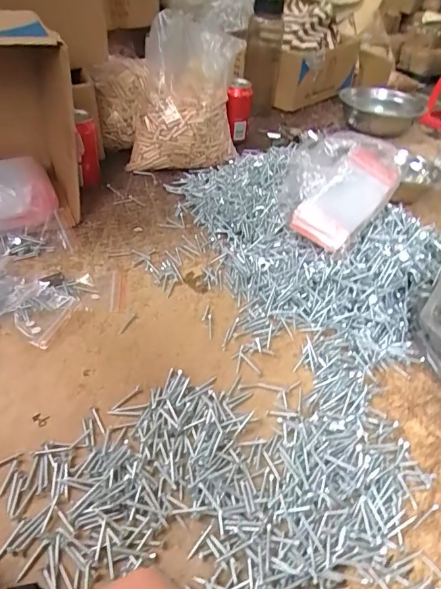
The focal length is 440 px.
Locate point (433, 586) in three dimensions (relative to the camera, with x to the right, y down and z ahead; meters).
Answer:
(0.166, 0.227, 0.339)

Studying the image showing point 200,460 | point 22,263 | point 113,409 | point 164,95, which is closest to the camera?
point 200,460

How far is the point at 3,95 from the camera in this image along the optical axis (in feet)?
1.853

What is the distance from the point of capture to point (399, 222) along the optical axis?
0.590 meters

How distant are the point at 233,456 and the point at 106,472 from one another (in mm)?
111

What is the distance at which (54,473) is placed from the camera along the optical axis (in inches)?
14.51

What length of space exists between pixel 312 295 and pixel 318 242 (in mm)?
83

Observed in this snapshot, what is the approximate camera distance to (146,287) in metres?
0.564

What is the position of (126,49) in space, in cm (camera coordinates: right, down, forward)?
(-27.1, -70.7, 126.0)

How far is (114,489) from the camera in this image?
356 mm

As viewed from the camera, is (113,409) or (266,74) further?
(266,74)

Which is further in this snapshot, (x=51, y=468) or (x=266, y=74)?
(x=266, y=74)

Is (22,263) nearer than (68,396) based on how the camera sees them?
No

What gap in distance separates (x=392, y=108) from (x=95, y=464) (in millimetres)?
1132

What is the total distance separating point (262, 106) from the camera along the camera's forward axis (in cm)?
110.6

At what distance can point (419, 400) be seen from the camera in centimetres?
47.4

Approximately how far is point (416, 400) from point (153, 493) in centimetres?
29.5

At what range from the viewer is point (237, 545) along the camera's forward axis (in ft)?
1.111

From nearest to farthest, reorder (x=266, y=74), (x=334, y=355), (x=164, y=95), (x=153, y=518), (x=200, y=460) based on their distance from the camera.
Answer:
1. (x=153, y=518)
2. (x=200, y=460)
3. (x=334, y=355)
4. (x=164, y=95)
5. (x=266, y=74)

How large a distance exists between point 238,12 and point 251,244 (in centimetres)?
100.3

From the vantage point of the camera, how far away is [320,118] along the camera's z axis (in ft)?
3.733

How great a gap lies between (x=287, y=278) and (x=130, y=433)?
269 millimetres

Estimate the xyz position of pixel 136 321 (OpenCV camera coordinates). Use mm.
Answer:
(-99, 32, 516)
